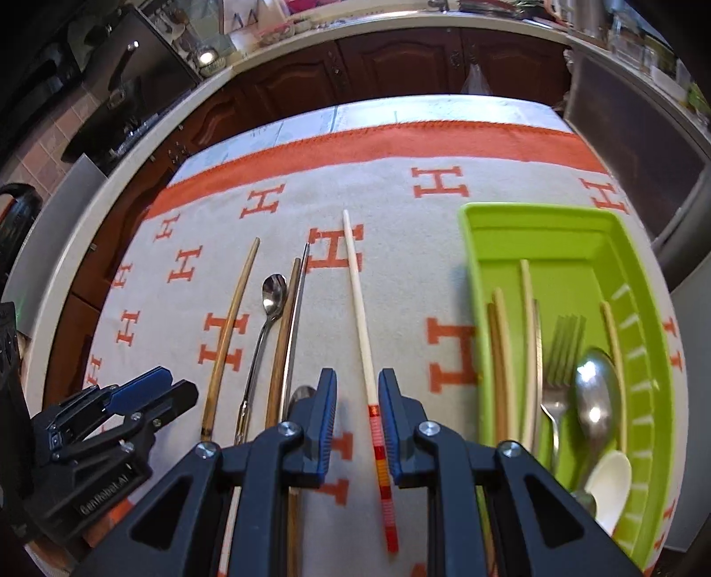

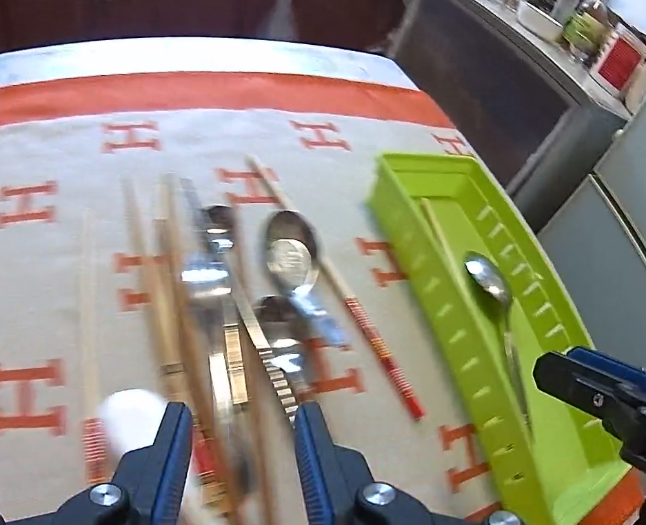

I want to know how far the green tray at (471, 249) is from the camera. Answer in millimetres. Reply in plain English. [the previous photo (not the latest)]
Close to 121 mm.

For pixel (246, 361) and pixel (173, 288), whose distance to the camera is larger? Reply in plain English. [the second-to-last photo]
The farther one is pixel (173, 288).

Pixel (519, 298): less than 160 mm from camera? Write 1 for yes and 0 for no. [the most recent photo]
0

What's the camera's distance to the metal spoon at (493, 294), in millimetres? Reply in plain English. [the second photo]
About 320 mm from the camera.

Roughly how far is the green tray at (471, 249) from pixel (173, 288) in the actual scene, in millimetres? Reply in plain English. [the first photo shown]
approx 273 mm

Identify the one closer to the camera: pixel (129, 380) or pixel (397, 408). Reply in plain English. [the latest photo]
It looks like pixel (129, 380) is nearer.

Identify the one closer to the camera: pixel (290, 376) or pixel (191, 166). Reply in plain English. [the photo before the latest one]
The nearer one is pixel (290, 376).

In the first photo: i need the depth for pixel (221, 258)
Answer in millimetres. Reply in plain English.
I'd say 233 mm.

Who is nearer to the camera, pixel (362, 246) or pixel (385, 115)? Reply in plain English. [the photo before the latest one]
I'd say pixel (362, 246).

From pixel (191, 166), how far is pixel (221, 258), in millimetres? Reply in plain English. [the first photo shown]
About 321 mm, straight-line.

